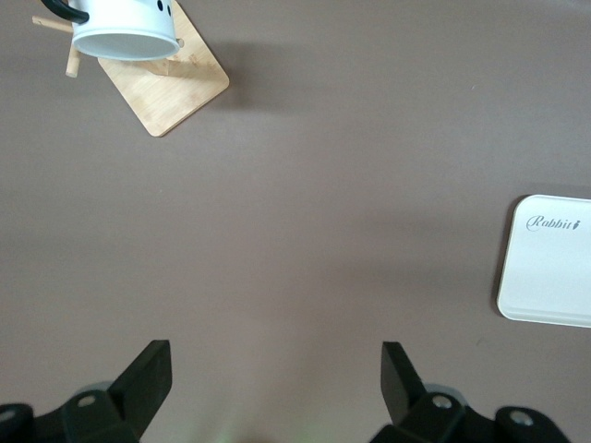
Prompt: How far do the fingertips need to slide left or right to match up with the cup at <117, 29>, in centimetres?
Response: 14.6 cm left

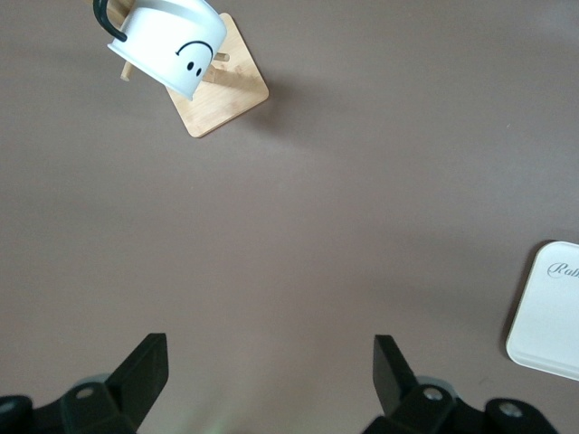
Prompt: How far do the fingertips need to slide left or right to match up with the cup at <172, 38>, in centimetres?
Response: 10.3 cm left

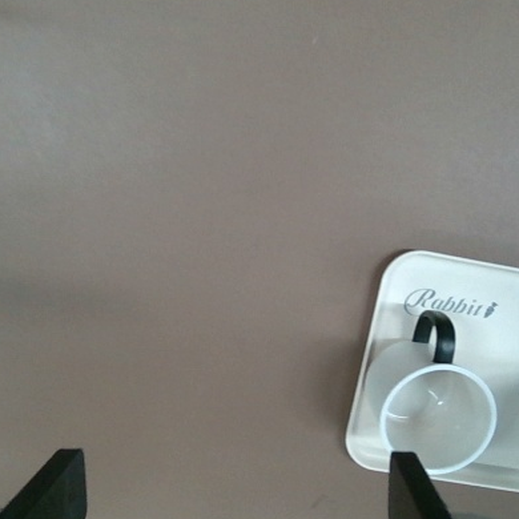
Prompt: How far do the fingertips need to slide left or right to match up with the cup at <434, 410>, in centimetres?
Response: 17.2 cm right

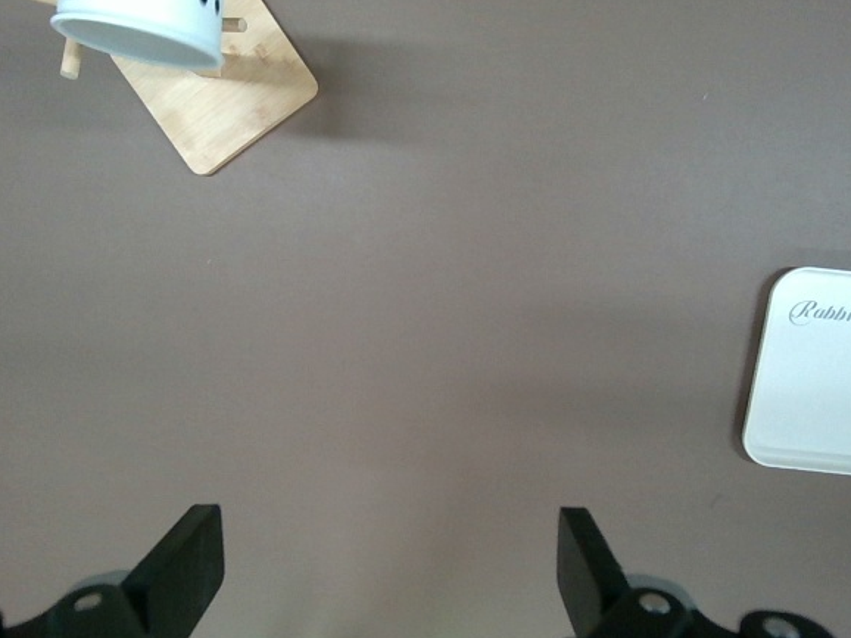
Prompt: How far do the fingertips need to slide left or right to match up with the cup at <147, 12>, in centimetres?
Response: 14.2 cm left

